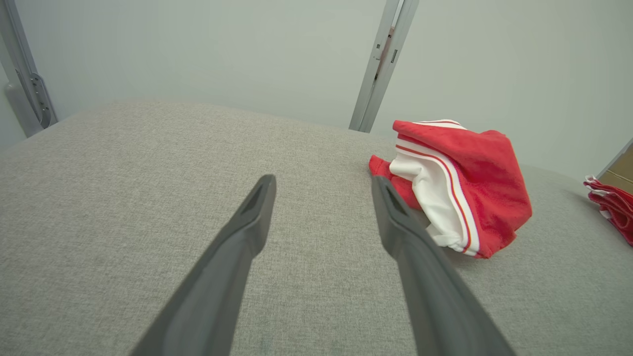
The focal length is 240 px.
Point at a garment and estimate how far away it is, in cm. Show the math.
Pixel: (453, 172)
Edge pixels: (408, 122), (514, 237)
Size in the image = sqrt((514 - 408)^2 + (237 - 122)^2) = 156 px
Actual size ≈ 15.4 cm
Distance from the camera = focal length * actual size / size in the image = 240 * 15.4 / 156 = 23.7 cm
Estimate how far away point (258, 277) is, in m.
0.190
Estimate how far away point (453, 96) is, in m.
0.726
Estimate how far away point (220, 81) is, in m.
0.704
